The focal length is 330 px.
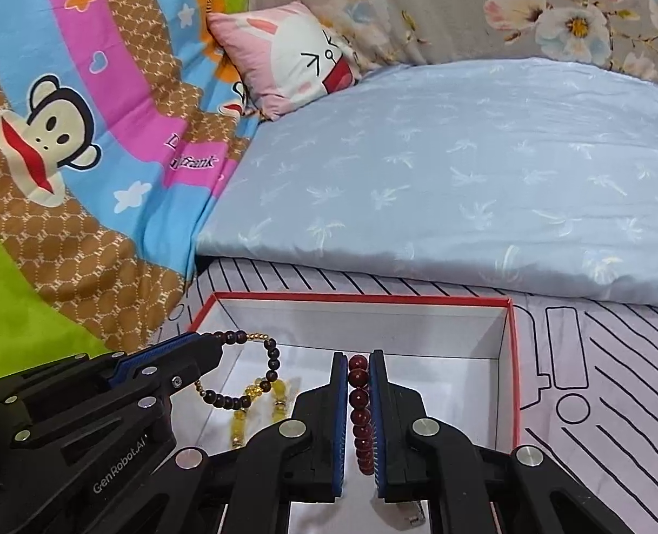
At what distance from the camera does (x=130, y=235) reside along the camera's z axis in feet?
1.309

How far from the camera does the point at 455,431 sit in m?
0.073

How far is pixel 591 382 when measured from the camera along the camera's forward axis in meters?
0.173

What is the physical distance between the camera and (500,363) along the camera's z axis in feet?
0.667

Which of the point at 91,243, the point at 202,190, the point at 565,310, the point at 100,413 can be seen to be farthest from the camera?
the point at 202,190

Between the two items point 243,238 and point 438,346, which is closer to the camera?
point 438,346

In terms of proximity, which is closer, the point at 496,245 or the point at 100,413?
the point at 100,413

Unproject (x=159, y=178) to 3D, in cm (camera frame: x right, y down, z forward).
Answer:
(-26.5, -13.8, 46.4)

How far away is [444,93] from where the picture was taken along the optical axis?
0.622 meters

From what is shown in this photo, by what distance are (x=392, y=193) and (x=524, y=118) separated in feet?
1.045

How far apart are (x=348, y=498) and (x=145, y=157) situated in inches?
21.55

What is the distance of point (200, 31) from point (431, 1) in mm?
598

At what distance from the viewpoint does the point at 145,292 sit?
1.357ft

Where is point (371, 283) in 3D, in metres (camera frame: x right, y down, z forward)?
(0.040, 0.016, 0.310)

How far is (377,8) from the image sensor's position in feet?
2.428

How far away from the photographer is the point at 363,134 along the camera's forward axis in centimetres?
51.9

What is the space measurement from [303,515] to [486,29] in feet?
3.429
